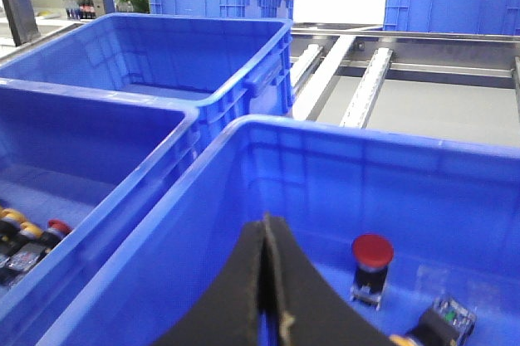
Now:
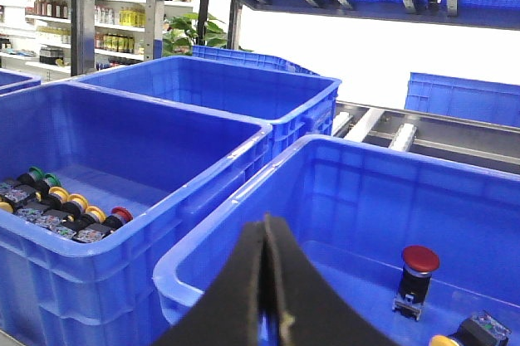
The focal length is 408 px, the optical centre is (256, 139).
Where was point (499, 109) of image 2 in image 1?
[486, 9]
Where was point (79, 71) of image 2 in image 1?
[21, 38]
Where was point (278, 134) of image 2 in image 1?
[212, 113]
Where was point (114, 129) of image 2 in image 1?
[38, 126]
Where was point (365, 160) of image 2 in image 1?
[304, 140]
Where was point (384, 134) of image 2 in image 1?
[358, 63]
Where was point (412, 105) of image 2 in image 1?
[391, 19]
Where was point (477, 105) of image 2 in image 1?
[461, 8]
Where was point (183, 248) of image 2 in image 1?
[56, 337]
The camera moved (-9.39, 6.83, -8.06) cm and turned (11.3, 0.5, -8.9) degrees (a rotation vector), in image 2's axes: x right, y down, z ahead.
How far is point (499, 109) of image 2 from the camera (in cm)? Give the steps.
In image 1: (486, 9)
Lens distortion: small
Corrected for the turn = (486, 9) rotated by (-11.3, -0.5, 8.9) degrees = (484, 128)
Disparity in y = 128 - 109 = 19 px
Pixels from centre = 128 - 139 = -11 px
Depth = (focal length · move down - pixels from centre · move ahead) / disparity = (408 · 6.83 - (-11) · (-8.06)) / 19 = (2786.64 - 88.66) / 19 = 2697.98 / 19 = 142.0 cm
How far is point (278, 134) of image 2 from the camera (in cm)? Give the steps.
In image 1: (212, 113)
Lens distortion: small
Corrected for the turn = (212, 113) rotated by (-11.3, -0.5, 8.9) degrees = (206, 187)
Disparity in x = 206 - 278 = -72 px
Pixels from centre = 206 - 256 = -50 px
Depth = (focal length · move right - pixels from centre · move ahead) / disparity = (408 · (-9.39) - (-50) · (-8.06)) / (-72) = (-3831.12 - 403) / (-72) = -4234.12 / (-72) = 58.8 cm
